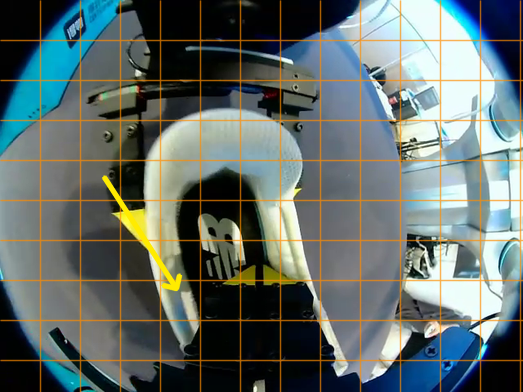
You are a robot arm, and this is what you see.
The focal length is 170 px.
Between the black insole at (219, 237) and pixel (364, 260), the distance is 23.7 centimetres.
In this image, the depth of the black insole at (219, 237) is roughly 10.7 centimetres.
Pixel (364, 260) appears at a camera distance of 22.7 centimetres.
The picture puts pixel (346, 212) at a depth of 21.4 centimetres.
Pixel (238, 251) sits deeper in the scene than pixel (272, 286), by 2.7 centimetres.
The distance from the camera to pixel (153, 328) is 11.2 centimetres.
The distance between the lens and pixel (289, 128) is 9.7 centimetres.
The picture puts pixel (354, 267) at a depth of 21.7 centimetres.
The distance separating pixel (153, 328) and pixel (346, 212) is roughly 27.1 centimetres.
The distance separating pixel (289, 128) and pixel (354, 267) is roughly 22.6 centimetres.
